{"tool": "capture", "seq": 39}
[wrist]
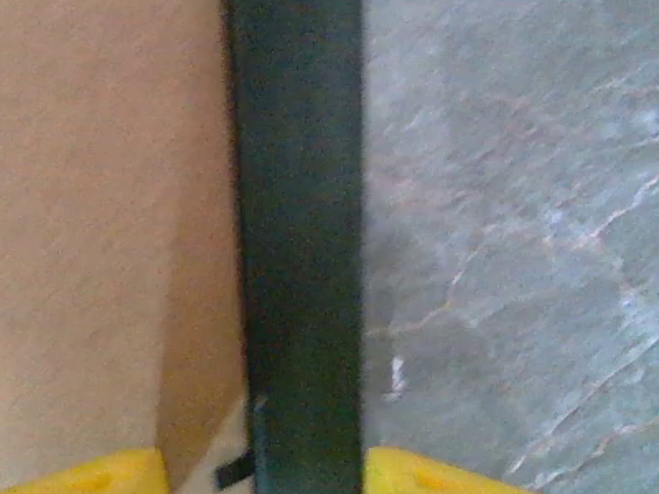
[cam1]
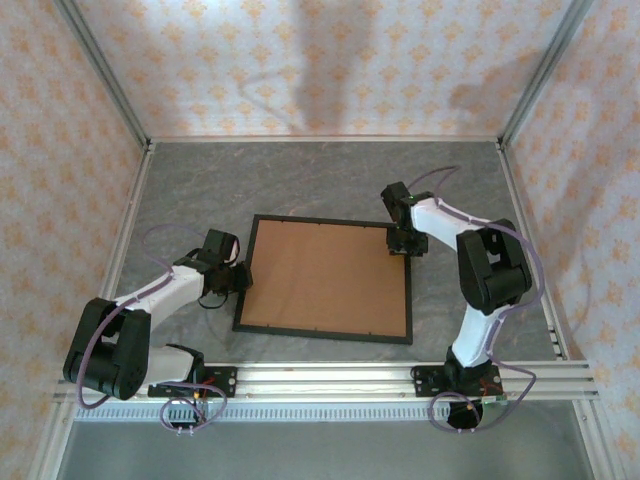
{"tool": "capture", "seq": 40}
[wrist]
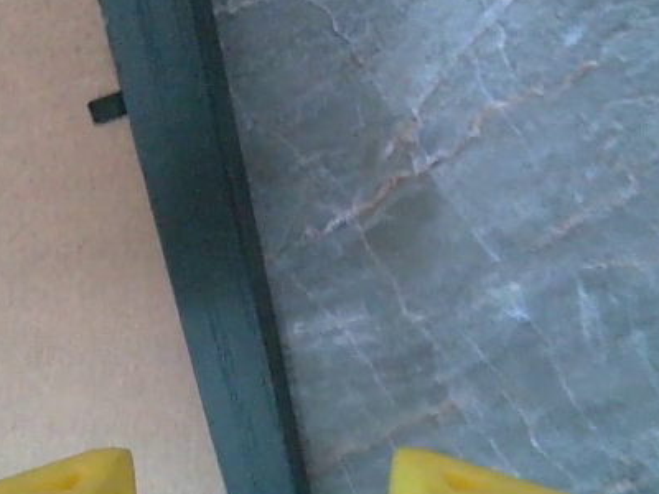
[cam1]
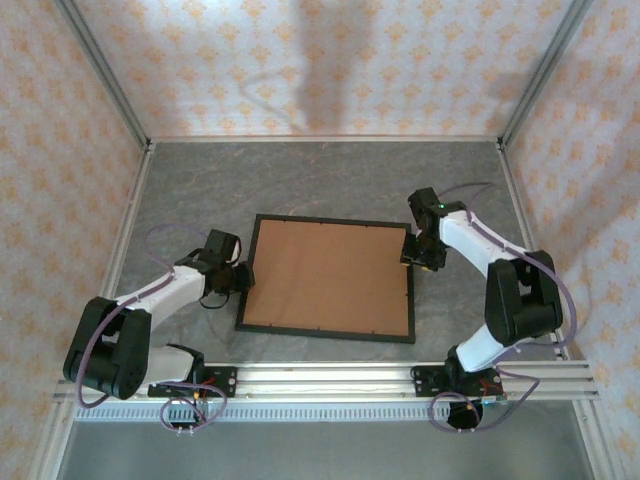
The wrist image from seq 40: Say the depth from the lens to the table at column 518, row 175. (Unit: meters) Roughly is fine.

0.12 metres

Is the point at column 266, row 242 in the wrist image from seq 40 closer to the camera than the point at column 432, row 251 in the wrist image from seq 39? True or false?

false

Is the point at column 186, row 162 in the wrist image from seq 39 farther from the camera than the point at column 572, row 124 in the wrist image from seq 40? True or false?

false

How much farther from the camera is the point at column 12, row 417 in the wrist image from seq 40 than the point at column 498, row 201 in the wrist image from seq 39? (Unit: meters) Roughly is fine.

0.04 metres

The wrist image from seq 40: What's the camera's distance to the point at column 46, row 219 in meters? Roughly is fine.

0.12 metres

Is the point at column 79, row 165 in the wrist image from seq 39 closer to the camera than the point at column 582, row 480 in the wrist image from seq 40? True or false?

true

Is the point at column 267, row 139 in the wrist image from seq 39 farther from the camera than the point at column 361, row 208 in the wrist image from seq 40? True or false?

false

